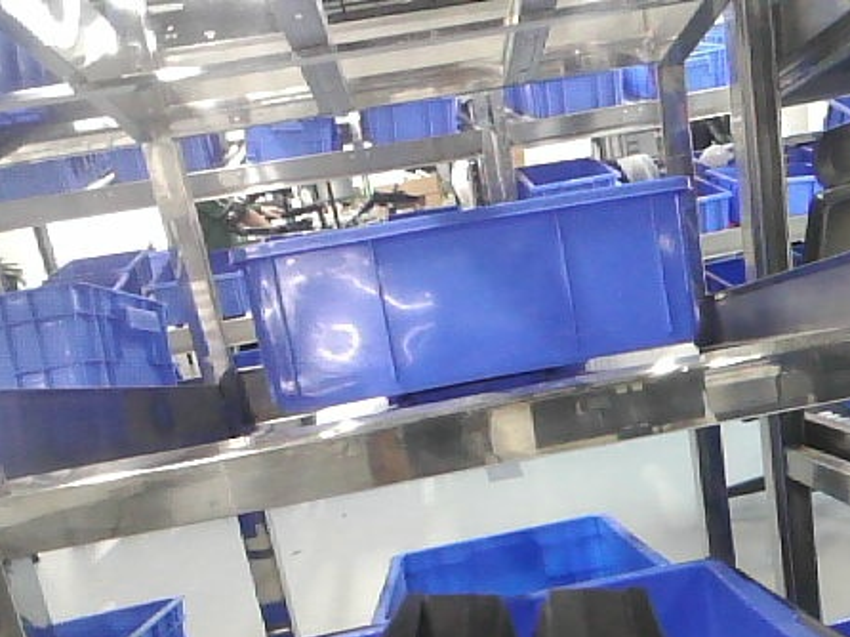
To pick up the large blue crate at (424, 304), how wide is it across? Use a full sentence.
The span of the large blue crate at (424, 304) from edge to edge is 16.5 centimeters.
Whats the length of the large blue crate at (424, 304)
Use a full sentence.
The real-world length of the large blue crate at (424, 304) comes to approximately 43.4 centimeters.
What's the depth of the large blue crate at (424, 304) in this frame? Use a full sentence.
Looking through the camera, the large blue crate at (424, 304) is about 93.4 centimeters away.
